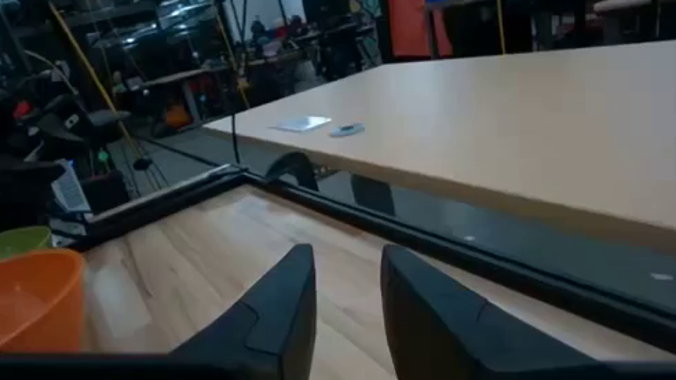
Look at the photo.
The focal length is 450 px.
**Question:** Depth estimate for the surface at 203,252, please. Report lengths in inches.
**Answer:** It's roughly 23 inches from the lens.

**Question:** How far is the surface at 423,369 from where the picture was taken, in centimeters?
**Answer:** Estimated at 8 centimeters.

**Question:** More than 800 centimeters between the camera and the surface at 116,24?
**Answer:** No.

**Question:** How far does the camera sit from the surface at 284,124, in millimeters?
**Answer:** It's 1043 millimeters away.

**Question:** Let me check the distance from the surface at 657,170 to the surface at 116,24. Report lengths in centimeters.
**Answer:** Close to 543 centimeters.

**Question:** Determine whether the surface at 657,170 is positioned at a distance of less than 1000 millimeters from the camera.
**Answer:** Yes.

